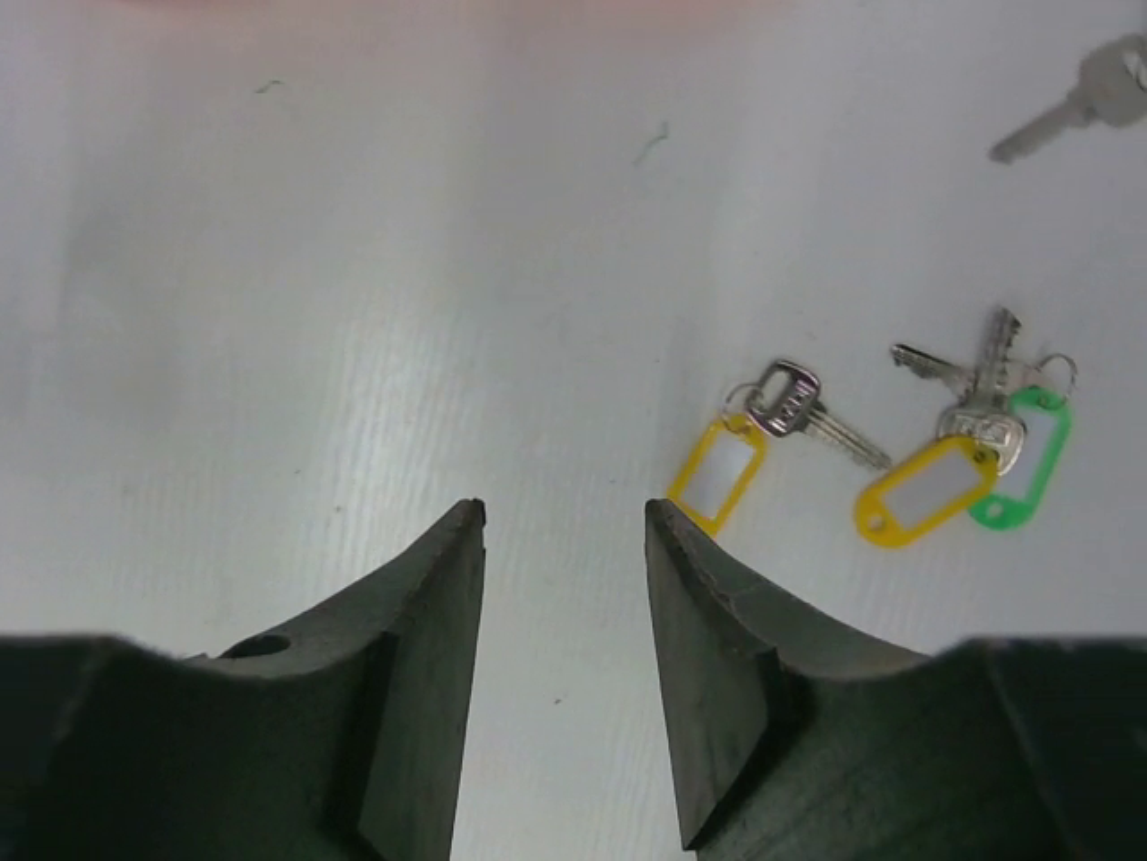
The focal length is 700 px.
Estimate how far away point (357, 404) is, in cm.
25.3
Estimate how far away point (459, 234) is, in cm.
24.2
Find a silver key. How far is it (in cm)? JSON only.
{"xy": [1108, 94], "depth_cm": 21.7}
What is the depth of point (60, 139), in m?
0.253
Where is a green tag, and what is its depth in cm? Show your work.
Position in the image: (1009, 506)
Opposite edges: (996, 530), (1049, 391)
Size in pixels = √((1049 - 996)² + (530 - 391)²) = 149 px
Real size ≈ 4.9 cm
Distance from the camera = focal length · real size / size in pixels = 700 · 4.9 / 149 = 23.0 cm
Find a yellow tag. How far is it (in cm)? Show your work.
Position in the image: (945, 476)
Opposite edges: (861, 532), (990, 450)
Size in pixels = √((990 - 861)² + (532 - 450)²) = 153 px
Real size ≈ 4.9 cm
Distance from the camera = focal length · real size / size in pixels = 700 · 4.9 / 153 = 22.4 cm
